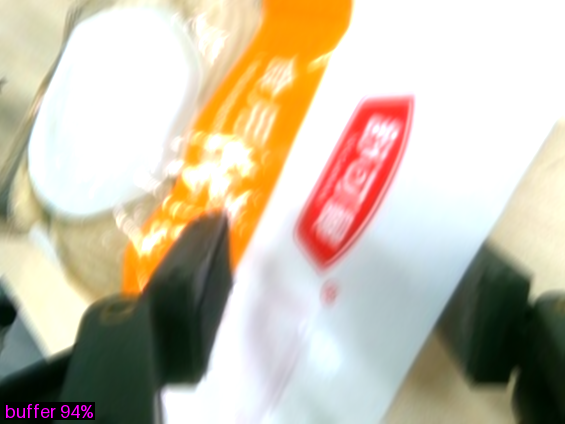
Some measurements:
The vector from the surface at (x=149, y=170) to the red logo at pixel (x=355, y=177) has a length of 7.7 cm.
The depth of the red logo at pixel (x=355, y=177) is 10.1 cm.
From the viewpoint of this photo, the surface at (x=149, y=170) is 13.9 cm away.
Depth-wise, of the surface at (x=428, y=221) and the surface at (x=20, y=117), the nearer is the surface at (x=428, y=221).
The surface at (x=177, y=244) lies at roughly 8.3 cm from the camera.
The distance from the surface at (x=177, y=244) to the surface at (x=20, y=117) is 20.9 cm.
